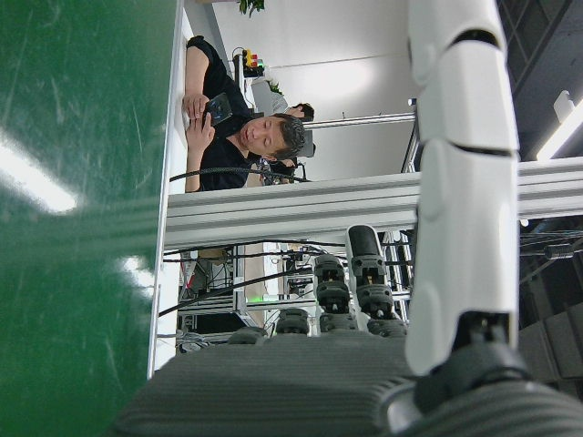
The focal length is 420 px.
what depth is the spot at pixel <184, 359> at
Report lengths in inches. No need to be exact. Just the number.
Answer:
3
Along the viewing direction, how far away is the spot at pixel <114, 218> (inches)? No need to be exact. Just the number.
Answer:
10
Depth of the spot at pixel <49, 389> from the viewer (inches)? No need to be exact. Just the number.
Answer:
7
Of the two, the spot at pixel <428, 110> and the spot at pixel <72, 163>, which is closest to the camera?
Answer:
spot at pixel <428, 110>
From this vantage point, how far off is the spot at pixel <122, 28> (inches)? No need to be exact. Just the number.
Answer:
11
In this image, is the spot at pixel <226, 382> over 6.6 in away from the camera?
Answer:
No.
